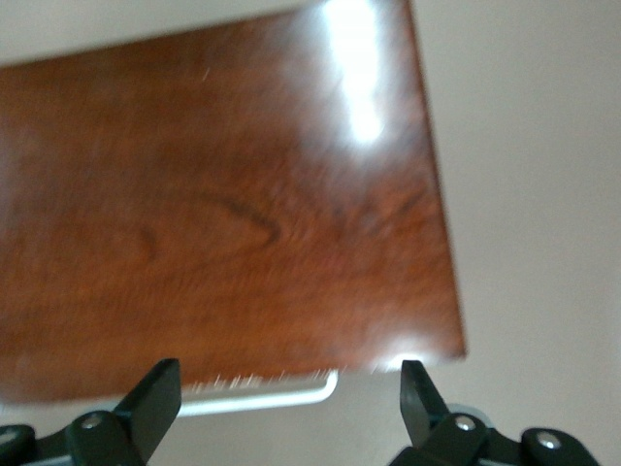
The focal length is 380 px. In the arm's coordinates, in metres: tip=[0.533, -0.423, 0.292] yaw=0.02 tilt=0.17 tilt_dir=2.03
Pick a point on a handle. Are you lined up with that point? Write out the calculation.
Handle: pixel (262, 396)
Spot straight below the gripper: (308, 337)
Error right in the picture ≈ -0.047 m
Error up in the picture ≈ -0.065 m
Picture right, in the arm's axes = (cos(yaw), sin(yaw)) = (cos(0.02), sin(0.02)) = (1.000, 0.020)
Picture up, in the arm's axes = (-sin(yaw), cos(yaw)) = (-0.020, 1.000)
Move = error right · picture right + error up · picture up = -0.047 · (1.000, 0.020) + (-0.065) · (-0.020, 1.000) = (-0.046, -0.066) m
Goal = tip + move = (0.533, -0.423) + (-0.046, -0.066) = (0.487, -0.489) m
Distance to move = √((-0.046)² + (-0.066)²) = 0.080 m
Lined up (within 0.02 m)? 0.080 ≥ 0.02, so no
